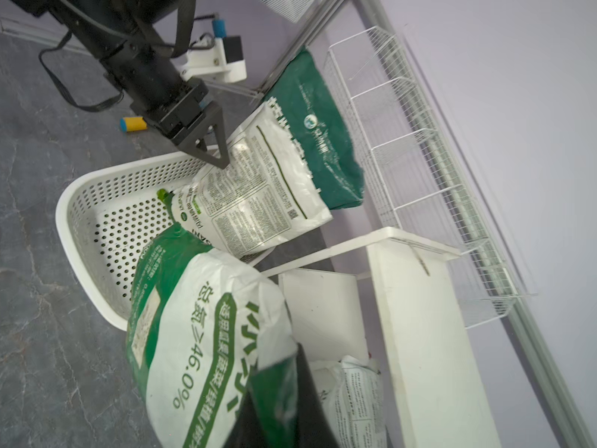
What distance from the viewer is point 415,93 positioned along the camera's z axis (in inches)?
22.61

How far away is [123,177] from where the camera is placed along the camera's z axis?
0.39 meters

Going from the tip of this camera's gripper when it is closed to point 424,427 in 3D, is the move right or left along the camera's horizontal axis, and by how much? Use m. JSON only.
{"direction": "right", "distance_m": 0.122}

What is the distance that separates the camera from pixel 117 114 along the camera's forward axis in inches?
18.62

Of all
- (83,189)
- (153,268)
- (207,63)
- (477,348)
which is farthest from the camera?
(477,348)

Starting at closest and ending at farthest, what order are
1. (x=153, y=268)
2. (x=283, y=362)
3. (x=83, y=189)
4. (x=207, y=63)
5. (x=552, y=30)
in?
(x=283, y=362)
(x=153, y=268)
(x=207, y=63)
(x=83, y=189)
(x=552, y=30)

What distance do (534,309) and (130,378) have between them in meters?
0.71

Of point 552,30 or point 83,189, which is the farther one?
point 552,30

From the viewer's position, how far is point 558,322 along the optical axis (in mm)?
489

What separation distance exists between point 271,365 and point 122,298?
42.2 centimetres

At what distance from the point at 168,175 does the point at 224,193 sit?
13.2 centimetres

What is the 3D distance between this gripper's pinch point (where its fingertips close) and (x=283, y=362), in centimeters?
1.7

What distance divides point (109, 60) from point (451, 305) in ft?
1.58

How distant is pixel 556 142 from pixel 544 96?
2.96 inches

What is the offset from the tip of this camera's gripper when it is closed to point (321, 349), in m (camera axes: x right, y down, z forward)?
(0.043, 0.141, 0.323)

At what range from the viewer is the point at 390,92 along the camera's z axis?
0.61 metres

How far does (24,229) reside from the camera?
0.33 meters

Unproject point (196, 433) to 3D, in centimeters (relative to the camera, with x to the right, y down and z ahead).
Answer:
(-4.7, 8.8, 11.1)

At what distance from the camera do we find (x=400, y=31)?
1.932 feet

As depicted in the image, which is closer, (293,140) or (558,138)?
(293,140)

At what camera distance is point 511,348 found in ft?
1.73

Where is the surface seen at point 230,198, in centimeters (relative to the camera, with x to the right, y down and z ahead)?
(-11.9, -4.2, 42.2)

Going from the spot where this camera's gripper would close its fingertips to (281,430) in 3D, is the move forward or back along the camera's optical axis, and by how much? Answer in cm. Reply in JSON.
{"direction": "back", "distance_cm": 2.9}

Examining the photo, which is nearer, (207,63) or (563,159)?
(207,63)

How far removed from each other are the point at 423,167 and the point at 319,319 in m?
0.40

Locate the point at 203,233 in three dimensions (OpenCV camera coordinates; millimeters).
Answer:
(-170, 15, 431)

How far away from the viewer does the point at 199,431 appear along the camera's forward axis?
0.11m
